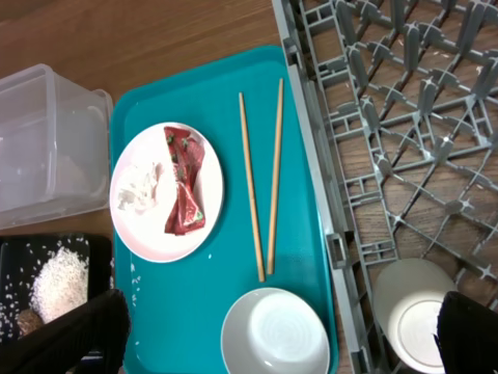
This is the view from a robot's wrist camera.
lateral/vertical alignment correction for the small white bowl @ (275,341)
9 millimeters to the left, 254 millimeters down
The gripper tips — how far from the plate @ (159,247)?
approximately 399 millimeters
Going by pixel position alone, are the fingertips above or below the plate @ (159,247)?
below
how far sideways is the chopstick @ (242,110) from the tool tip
55 millimeters to the left
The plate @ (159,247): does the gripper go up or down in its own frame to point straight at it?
down
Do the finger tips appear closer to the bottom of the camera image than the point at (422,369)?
no
